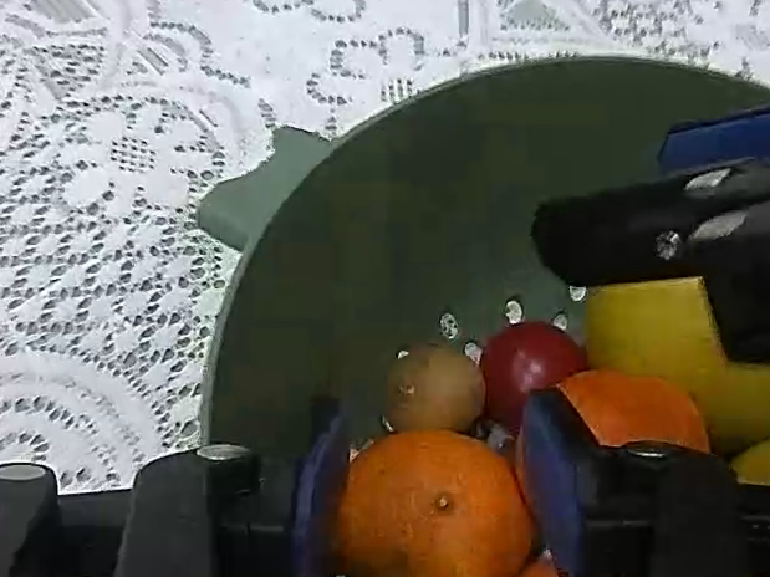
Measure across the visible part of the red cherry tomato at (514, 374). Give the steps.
Physical size ≈ 2.8 cm
Edges: (485, 401), (562, 331)
Size in pixels = √((562 - 485)² + (401 - 331)²) = 104 px
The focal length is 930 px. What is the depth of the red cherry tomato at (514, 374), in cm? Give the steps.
Distance from the camera = focal length · physical size / size in pixels = 930 · 2.8 / 104 = 25.0 cm
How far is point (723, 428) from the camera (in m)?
0.21
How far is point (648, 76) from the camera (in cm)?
23.4
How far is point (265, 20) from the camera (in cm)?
35.0
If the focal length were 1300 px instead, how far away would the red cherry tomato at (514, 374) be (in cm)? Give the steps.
Distance from the camera = focal length · physical size / size in pixels = 1300 · 2.8 / 104 = 35.0 cm
